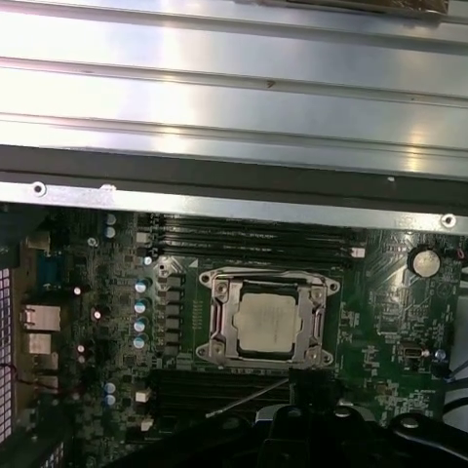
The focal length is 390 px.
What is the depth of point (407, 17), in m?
0.29
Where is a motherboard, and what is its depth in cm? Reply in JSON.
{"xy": [189, 312], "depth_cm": 28.8}
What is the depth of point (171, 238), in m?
0.28
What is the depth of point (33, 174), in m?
0.13
